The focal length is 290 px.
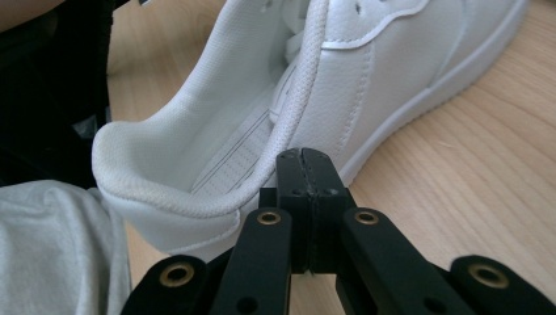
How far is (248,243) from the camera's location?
6.3cm

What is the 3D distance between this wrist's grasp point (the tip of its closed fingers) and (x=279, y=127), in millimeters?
22

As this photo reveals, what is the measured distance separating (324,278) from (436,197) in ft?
0.237

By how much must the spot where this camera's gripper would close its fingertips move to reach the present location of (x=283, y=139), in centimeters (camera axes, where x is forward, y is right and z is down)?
(0.6, -0.6, -1.4)

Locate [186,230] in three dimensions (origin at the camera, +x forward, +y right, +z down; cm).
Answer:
(11.3, -3.6, 2.9)

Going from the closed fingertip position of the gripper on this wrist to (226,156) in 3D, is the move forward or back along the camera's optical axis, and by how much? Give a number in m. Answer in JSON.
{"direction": "forward", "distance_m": 0.075}

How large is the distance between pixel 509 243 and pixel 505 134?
0.060 metres

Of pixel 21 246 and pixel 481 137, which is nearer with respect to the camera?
pixel 481 137

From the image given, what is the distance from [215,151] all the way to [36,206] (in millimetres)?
167

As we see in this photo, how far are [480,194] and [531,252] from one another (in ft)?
0.101

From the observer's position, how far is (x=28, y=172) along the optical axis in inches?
11.81

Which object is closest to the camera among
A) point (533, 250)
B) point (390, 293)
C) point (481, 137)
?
point (390, 293)

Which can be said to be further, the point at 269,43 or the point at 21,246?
the point at 21,246

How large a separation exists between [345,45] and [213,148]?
11.4 centimetres

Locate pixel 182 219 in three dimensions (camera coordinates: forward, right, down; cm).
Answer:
(10.6, -3.5, 2.3)

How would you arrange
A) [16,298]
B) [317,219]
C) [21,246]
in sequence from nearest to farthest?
[317,219], [16,298], [21,246]

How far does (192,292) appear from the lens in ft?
0.172

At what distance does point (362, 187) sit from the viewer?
0.164m

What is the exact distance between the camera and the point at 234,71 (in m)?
0.171

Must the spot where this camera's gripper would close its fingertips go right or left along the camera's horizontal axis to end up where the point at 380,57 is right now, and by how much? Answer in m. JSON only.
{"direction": "right", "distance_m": 0.032}

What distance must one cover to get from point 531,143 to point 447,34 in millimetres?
72

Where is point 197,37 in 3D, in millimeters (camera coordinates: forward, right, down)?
(300, -85, -127)

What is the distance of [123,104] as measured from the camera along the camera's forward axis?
11.11 inches

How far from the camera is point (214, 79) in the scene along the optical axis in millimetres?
166

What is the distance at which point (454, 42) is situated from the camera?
0.151 metres

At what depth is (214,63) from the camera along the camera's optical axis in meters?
0.161

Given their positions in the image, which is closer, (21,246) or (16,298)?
(16,298)
